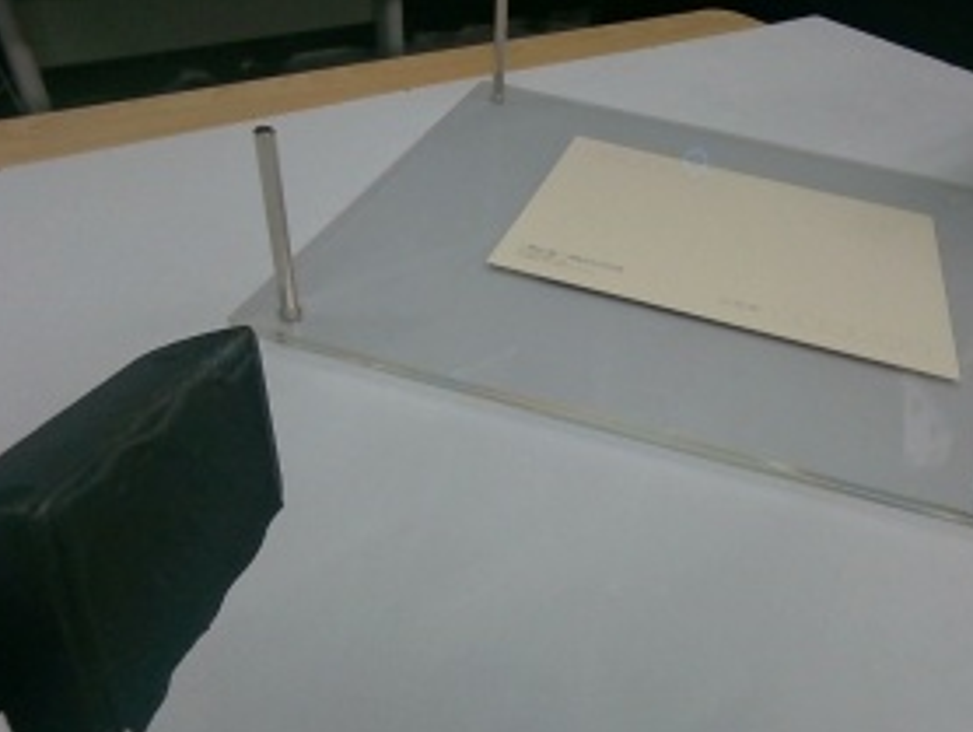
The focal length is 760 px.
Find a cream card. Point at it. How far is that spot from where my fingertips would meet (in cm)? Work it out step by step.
Where the fingertips would meet: pixel (615, 356), depth ≈ 10.8 cm
Cream card: pixel (740, 253), depth ≈ 33.4 cm
Forward = object depth - fingertip depth = 33.4 - 10.8 = 22.6 cm
Right of the fingertips ≈ 6.5 cm
Down from the fingertips ≈ -5.5 cm
Straight-line distance = √(forward² + right² + down²) = √(22.6² + 6.5² + (-5.5)²) = 24.2 cm
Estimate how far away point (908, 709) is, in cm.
18.0
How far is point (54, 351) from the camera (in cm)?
24.1
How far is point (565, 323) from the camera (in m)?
0.282
